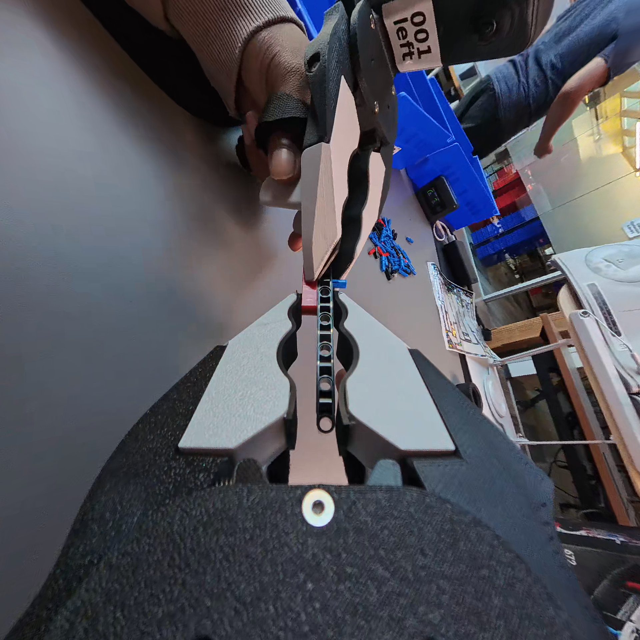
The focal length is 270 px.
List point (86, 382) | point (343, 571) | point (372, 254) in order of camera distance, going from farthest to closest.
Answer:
1. point (372, 254)
2. point (86, 382)
3. point (343, 571)

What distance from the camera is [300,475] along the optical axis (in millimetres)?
174

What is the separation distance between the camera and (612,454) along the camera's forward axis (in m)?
1.376

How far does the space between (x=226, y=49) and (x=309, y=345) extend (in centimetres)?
20.5

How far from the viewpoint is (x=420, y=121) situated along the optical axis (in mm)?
355

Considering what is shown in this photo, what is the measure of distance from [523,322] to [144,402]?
9.171 ft

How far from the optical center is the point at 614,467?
120.0cm

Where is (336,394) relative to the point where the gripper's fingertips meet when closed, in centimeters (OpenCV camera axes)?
(1.3, 7.3, 5.9)

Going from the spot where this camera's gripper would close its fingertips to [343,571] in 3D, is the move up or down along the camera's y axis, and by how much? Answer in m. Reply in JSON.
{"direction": "down", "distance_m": 0.054}

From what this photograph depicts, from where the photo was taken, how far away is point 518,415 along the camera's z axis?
3.171 metres

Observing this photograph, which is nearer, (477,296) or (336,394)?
(336,394)

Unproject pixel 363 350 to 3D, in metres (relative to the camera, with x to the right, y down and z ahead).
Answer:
(0.015, 0.011, 0.094)

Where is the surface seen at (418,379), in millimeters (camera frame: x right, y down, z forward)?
(30, 18, 82)

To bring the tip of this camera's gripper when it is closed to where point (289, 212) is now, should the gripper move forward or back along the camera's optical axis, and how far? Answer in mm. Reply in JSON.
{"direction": "forward", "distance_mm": 99}

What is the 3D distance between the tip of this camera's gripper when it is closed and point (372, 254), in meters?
0.213

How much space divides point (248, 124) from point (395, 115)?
0.102 m

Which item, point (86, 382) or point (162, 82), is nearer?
point (86, 382)

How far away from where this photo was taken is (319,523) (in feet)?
0.160

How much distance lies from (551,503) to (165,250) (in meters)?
0.509

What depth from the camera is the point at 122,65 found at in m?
0.177

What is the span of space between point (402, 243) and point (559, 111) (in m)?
1.356

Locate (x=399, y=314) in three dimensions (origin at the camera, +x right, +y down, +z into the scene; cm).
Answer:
(10.1, -0.7, 34.3)

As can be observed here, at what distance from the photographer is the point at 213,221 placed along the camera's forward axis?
0.188 metres

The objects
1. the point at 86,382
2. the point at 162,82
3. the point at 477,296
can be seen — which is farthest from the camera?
the point at 477,296

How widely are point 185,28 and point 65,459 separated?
0.841 feet

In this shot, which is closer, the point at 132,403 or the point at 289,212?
the point at 132,403

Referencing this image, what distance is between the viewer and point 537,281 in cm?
339.4
